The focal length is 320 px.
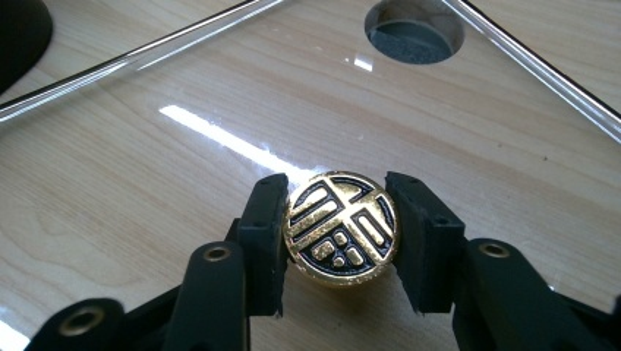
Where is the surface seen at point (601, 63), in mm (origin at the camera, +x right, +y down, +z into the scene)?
(139, -53, 151)

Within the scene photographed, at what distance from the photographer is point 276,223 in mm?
73

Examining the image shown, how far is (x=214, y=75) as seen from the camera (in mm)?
151

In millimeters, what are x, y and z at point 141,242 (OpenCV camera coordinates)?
(-62, 25, 117)

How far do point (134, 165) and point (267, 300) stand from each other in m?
0.092

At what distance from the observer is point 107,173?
0.426 ft

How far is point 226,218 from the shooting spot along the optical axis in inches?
4.75

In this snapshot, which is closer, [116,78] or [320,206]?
[320,206]

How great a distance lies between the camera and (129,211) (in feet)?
0.402

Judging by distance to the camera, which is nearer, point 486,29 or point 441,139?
point 441,139

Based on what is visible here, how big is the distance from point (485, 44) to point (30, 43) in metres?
0.222

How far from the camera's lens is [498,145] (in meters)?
0.133

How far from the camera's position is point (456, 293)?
72 mm

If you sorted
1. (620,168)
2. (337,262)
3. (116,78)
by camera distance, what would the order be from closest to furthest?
(337,262) → (620,168) → (116,78)

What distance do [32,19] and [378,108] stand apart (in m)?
0.172

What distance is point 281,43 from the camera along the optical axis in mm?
160

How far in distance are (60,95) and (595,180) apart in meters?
0.234

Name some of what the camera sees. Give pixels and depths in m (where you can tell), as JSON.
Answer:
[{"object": "glass lid", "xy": [221, 95]}, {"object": "gold-and-black knob", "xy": [340, 228], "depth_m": 0.080}]
